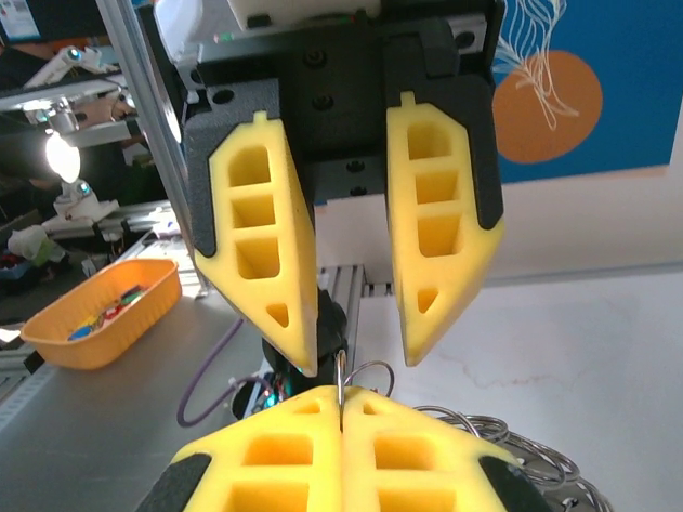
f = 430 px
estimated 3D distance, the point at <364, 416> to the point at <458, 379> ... 18.6 in
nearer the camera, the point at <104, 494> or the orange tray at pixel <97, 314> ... the point at <104, 494>
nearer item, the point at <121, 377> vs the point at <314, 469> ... the point at <314, 469>
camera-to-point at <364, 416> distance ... 3.0 in
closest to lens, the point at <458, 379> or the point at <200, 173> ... the point at <200, 173>
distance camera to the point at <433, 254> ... 4.3 in
